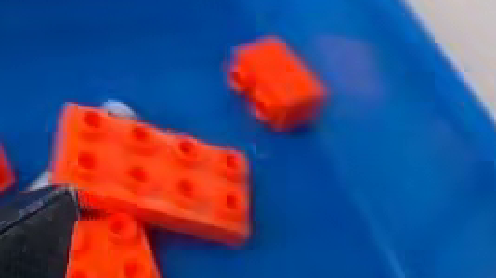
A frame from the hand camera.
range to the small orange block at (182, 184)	22.2 cm
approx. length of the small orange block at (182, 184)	6.0 cm
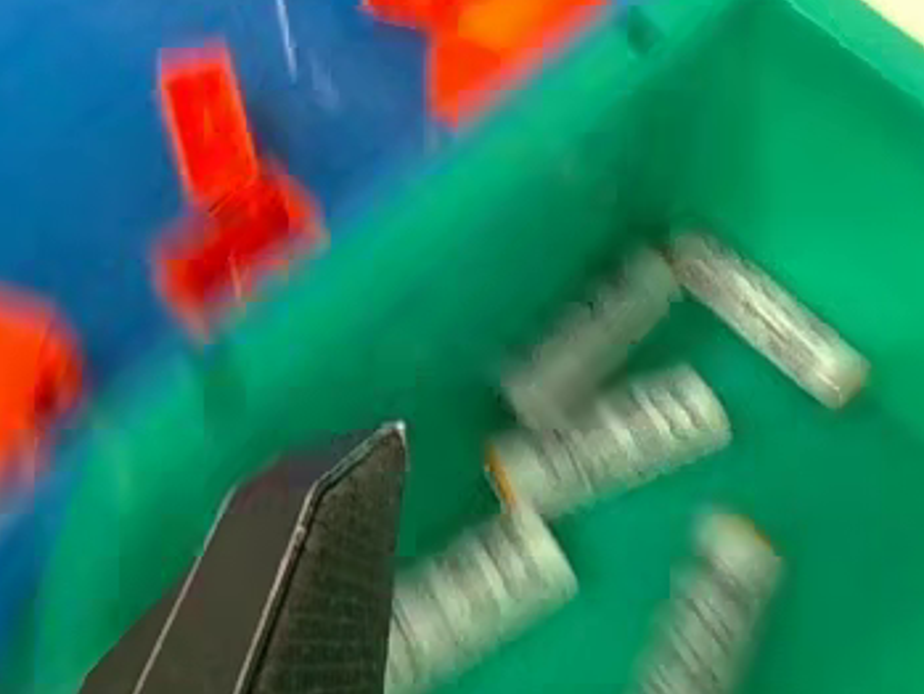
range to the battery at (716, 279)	22.8 cm
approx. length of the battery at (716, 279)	5.1 cm
